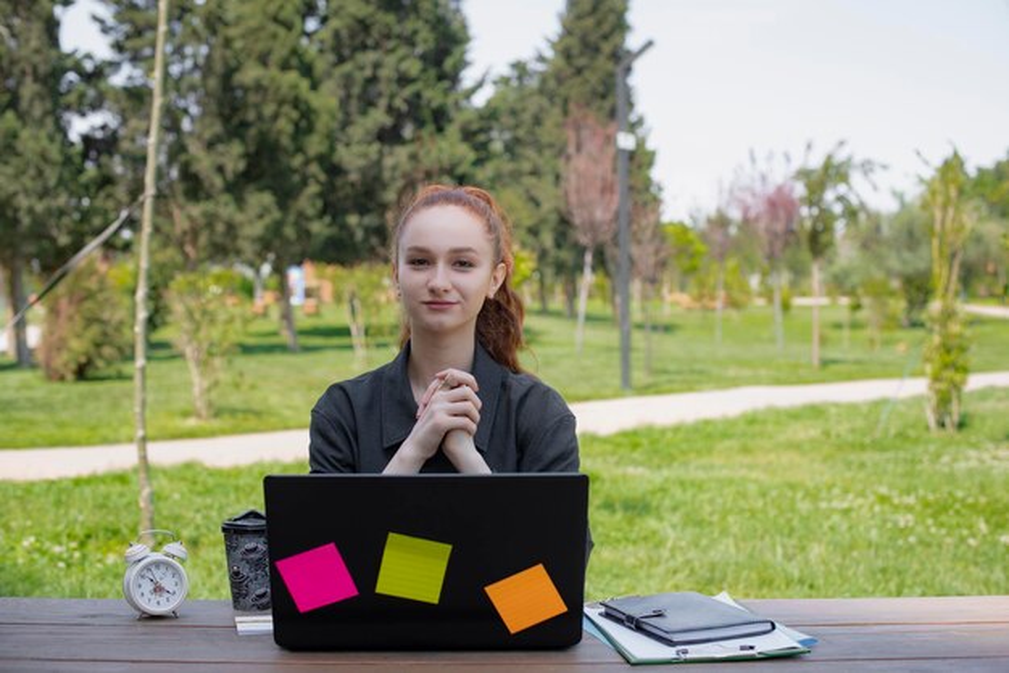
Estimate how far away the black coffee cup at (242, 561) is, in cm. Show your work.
Endpoints: (243, 512), (249, 612)
Actual size ≈ 18.5 cm
Size in the image = √((249 - 243)² + (612 - 512)²) = 100 px
Focal length ≈ 1220 px
Depth = focal length · actual size / size in the image = 1220 · 18.5 / 100 = 225.7 cm
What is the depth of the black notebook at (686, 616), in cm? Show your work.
Endpoints: (599, 604), (775, 628)
Actual size ≈ 29.4 cm
Size in the image = √((775 - 599)² + (628 - 604)²) = 178 px
Depth = focal length · actual size / size in the image = 1220 · 29.4 / 178 = 201.5 cm
